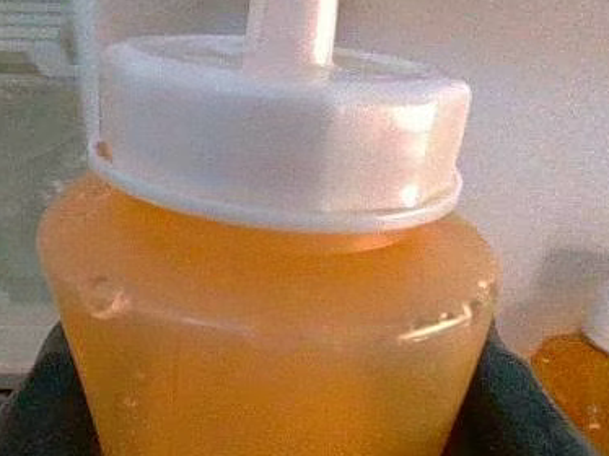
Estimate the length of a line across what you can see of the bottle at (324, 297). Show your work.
Real span: about 4.4 cm
Endpoints: (67, 335), (495, 272)
Span in pixels = sqrt((495 - 67)^2 + (335 - 272)^2) = 433 px
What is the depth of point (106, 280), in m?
0.059
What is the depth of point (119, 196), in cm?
6.5
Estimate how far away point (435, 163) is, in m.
0.061
